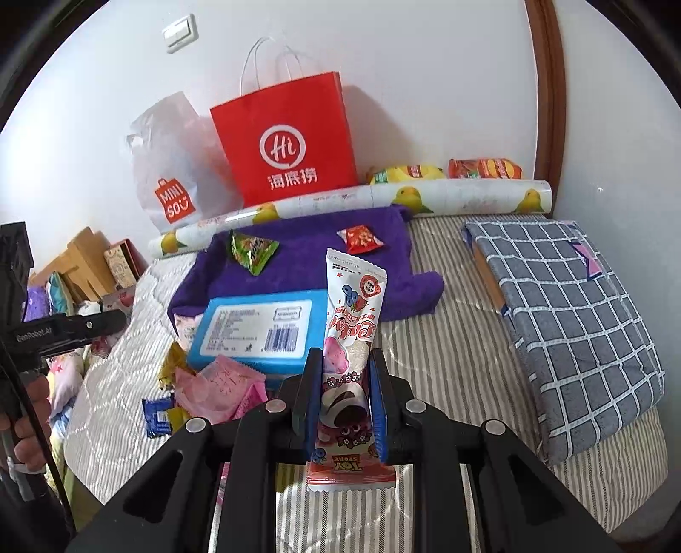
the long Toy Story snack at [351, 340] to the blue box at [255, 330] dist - 6.2 inches.
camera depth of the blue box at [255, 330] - 9.4 inches.
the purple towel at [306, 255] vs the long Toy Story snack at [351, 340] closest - The long Toy Story snack.
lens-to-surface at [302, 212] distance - 17.1 inches.
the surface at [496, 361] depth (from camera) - 9.2 inches.
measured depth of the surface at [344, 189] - 16.9 inches.
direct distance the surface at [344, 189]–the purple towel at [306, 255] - 5.4 inches.
